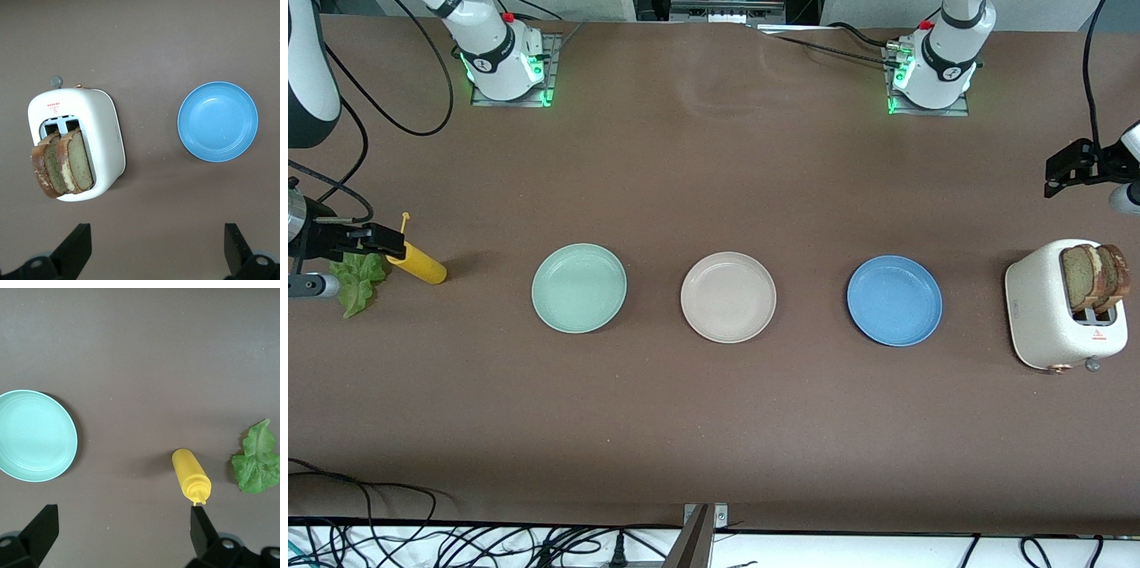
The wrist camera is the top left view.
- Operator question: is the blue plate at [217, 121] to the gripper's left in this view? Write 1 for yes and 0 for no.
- 0
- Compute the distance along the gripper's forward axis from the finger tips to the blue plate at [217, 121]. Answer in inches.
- Around 16.5 inches.
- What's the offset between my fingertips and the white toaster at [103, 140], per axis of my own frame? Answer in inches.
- Left: 5.0 inches; up: 1.6 inches; forward: 11.3 inches.
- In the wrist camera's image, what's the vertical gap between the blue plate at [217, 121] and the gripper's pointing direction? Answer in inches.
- Up: 3.1 inches.
